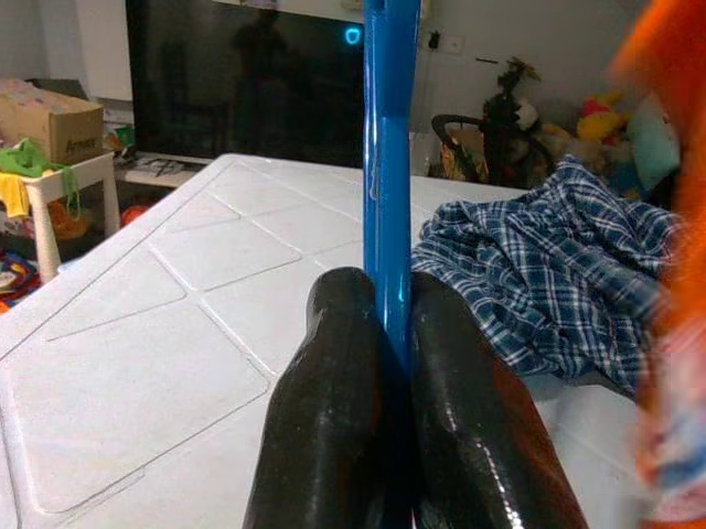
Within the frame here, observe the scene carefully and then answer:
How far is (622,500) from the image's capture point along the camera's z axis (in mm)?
219

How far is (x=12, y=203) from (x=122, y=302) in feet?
4.712

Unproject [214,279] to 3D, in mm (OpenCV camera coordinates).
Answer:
(-116, 13, 366)

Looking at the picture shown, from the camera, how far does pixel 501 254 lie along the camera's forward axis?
33.9cm

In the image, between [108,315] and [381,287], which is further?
[108,315]

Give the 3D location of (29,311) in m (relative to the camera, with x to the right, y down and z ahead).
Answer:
(-0.216, 0.032, 0.293)

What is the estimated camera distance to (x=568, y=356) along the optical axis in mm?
285

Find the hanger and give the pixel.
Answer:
[389,164]

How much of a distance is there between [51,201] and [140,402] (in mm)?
1545

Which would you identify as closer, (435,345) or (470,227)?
(435,345)

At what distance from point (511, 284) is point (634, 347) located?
0.084 metres

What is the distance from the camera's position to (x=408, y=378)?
2.95 inches

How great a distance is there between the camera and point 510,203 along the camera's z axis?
1.327ft

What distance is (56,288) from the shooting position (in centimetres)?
32.4

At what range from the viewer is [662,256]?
0.317 m

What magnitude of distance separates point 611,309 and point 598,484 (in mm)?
112

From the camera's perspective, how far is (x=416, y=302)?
0.081 m

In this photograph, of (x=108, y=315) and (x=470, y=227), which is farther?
(x=470, y=227)
